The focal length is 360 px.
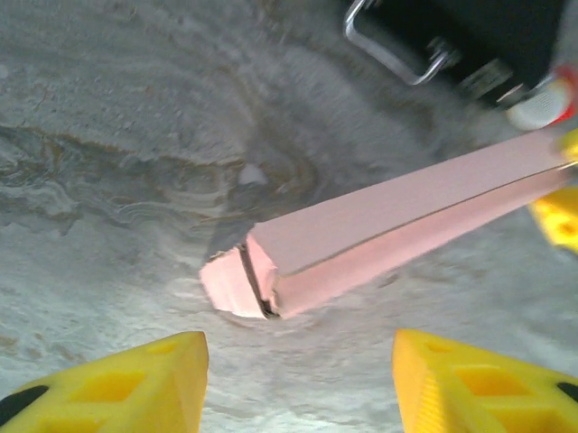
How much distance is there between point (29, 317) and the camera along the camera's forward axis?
0.212 meters

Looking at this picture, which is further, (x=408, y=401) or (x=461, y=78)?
(x=461, y=78)

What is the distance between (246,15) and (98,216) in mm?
208

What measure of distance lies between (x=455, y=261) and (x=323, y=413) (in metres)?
0.183

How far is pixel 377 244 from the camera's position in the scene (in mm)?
140

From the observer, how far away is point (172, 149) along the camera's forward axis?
0.858 feet

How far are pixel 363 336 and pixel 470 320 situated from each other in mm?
117

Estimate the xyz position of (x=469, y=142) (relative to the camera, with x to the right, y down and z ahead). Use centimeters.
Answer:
(18.6, -7.9, 37.3)

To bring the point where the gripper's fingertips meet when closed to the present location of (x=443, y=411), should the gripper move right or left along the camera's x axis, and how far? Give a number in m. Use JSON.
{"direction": "right", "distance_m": 0.025}

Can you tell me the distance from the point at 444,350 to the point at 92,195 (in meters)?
0.236

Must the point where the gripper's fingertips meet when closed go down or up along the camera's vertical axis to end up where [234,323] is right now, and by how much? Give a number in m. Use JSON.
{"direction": "down", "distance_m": 0.041}

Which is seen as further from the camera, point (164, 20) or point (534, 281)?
point (534, 281)

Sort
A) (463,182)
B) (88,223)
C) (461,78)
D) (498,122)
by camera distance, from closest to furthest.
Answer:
1. (463,182)
2. (88,223)
3. (461,78)
4. (498,122)

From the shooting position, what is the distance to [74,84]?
0.245 metres

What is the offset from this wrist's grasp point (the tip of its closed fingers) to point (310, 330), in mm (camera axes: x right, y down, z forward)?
(12, 52, 180)

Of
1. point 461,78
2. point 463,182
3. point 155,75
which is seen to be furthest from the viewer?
point 461,78

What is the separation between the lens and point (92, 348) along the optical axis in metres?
0.220

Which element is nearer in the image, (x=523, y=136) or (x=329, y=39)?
(x=523, y=136)

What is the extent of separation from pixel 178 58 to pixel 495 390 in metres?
0.292

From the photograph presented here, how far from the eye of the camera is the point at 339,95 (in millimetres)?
324

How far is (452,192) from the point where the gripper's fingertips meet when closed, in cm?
11.0

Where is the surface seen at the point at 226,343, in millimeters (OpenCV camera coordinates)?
(-47, 89, 249)

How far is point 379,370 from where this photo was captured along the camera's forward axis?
11.29 inches

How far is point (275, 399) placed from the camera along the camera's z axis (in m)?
0.254

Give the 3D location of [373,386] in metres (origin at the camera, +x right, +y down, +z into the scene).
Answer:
(0.064, 0.136, 0.282)

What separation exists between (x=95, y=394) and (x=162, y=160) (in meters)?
0.211

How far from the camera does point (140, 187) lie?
24.9 cm
